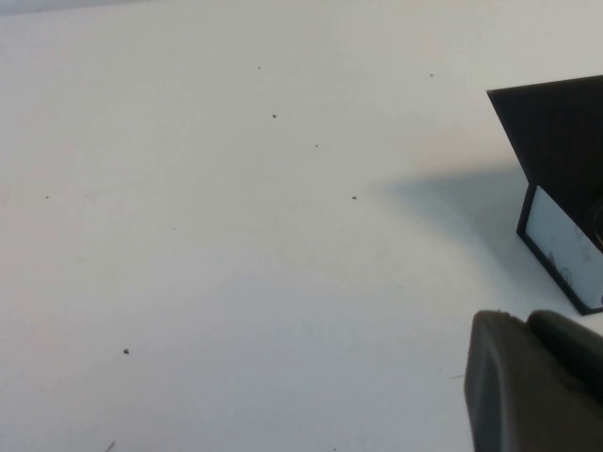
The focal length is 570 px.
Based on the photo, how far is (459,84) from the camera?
42.9 centimetres

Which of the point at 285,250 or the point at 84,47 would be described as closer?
the point at 285,250

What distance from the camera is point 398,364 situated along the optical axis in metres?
0.251

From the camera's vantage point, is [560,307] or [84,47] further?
[84,47]

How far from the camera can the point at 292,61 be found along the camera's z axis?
1.528 ft

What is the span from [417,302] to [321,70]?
9.61 inches

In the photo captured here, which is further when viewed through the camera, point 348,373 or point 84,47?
point 84,47

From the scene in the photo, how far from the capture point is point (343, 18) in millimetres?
524

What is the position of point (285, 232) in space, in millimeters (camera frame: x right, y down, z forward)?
(-7, -4, 316)

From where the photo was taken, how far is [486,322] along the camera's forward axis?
10.4 cm

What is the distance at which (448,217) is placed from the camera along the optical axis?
1.056ft

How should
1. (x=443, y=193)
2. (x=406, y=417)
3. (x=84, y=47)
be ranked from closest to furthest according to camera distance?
(x=406, y=417) → (x=443, y=193) → (x=84, y=47)

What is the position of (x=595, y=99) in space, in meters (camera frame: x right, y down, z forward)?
(0.155, -0.073, 0.299)

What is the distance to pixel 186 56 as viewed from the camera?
1.569 feet

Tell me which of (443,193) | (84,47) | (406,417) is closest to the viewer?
(406,417)

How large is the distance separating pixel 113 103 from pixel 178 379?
25.3cm

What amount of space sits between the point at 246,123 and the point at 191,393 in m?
0.213

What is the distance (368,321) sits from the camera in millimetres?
269

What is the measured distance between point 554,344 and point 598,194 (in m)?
0.200

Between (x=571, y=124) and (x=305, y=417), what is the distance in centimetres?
19.6

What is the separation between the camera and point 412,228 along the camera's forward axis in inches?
12.43

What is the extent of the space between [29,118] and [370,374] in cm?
31.3

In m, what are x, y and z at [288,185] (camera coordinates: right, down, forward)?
(-0.006, -0.032, 0.347)
